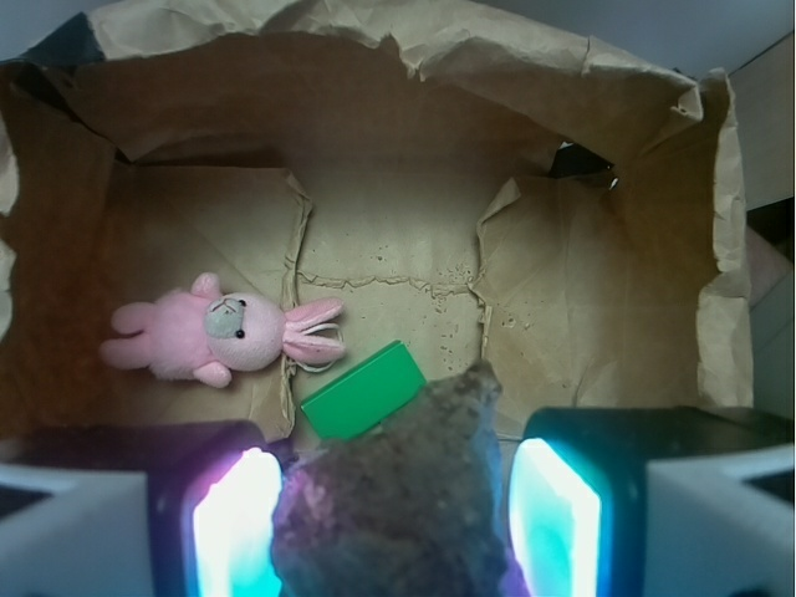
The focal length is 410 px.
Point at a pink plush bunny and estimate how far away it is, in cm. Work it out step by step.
Location: (203, 332)
Edge pixels: (113, 314), (343, 351)
Size in pixels = sqrt((343 - 113)**2 + (351 - 314)**2) = 233 px
Actual size ~ 11.0 cm
Distance from the camera = focal length * actual size / size in pixels = 410 * 11.0 / 233 = 19.4 cm
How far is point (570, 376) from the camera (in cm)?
23.7
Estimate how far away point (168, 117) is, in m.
0.185
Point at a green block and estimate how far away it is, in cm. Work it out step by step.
Location: (368, 392)
Edge pixels: (315, 428), (415, 363)
Size in pixels = sqrt((415 - 315)**2 + (428 - 363)**2) = 119 px
Actual size ~ 6.2 cm
Distance from the camera = focal length * actual size / size in pixels = 410 * 6.2 / 119 = 21.4 cm
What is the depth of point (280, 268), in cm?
22.5
